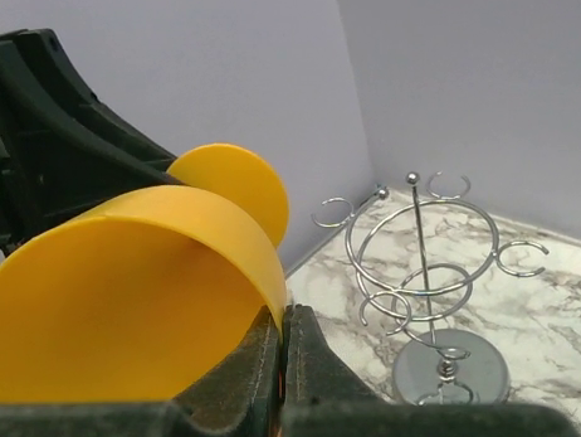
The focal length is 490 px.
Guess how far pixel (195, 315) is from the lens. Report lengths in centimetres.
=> 17.6 cm
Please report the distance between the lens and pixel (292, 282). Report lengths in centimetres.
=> 85.0 cm
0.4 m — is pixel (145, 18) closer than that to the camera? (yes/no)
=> no
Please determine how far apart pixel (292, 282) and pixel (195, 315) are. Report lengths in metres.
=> 0.680 m
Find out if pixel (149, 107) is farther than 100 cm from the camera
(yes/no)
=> no
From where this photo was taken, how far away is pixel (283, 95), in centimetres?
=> 82.2 cm
